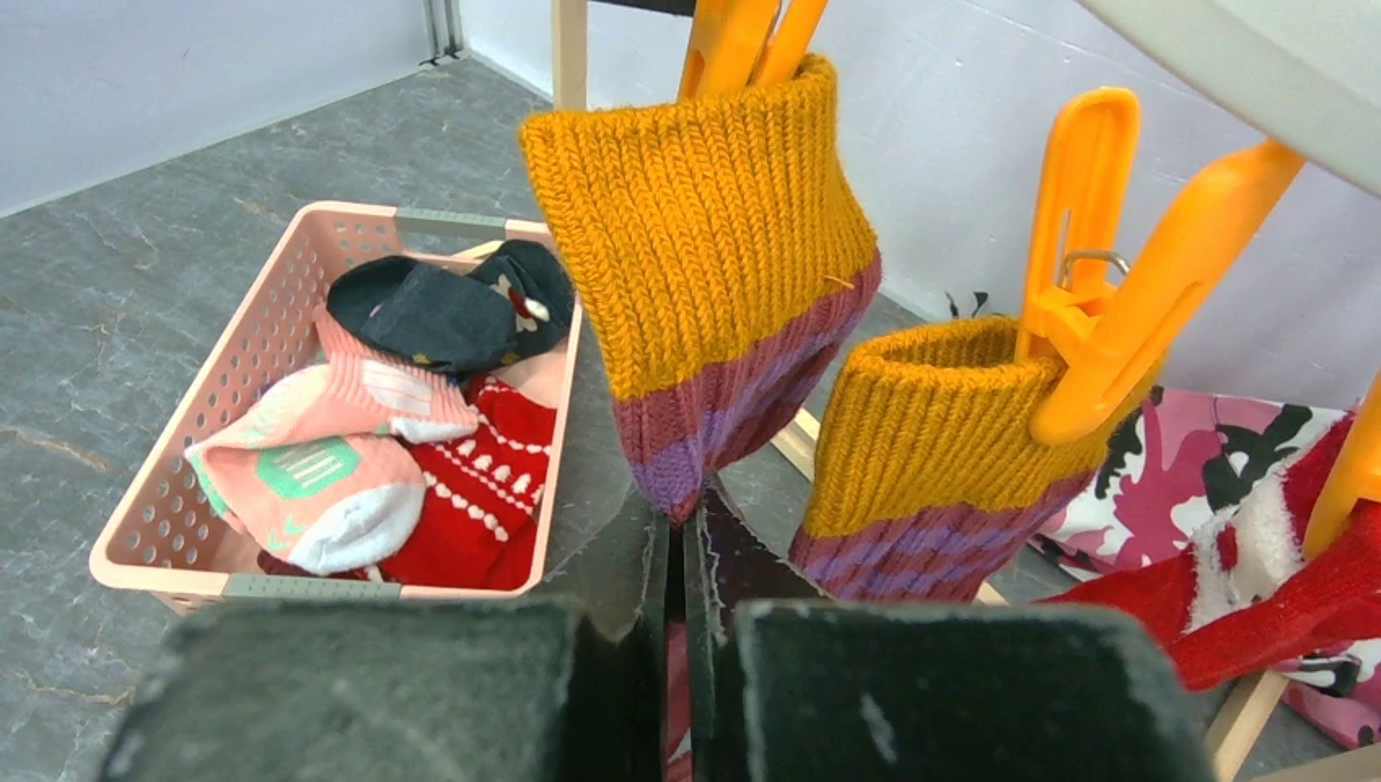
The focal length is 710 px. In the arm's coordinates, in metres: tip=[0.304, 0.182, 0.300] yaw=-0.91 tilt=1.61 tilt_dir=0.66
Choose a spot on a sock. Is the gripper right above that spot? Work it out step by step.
Sock: pixel (712, 232)
Going straight down, the gripper lands at: (679, 472)
Gap right in the picture ≈ -0.003 m
Gap up in the picture ≈ 0.001 m
Picture right, in the arm's axes = (cos(yaw), sin(yaw)) = (cos(-0.91), sin(-0.91)) = (0.614, -0.790)
Picture up, in the arm's axes = (-sin(yaw), cos(yaw)) = (0.790, 0.614)
Move = gap right * picture right + gap up * picture up = -0.003 * (0.614, -0.790) + 0.001 * (0.790, 0.614) = (-0.001, 0.003) m
Target = tip + move = (0.304, 0.182) + (-0.001, 0.003) = (0.303, 0.185) m
Distance to move = sqrt((-0.001)^2 + 0.003^2) = 0.003 m
Lined up (within 0.02 m)? 0.003 < 0.02, so yes
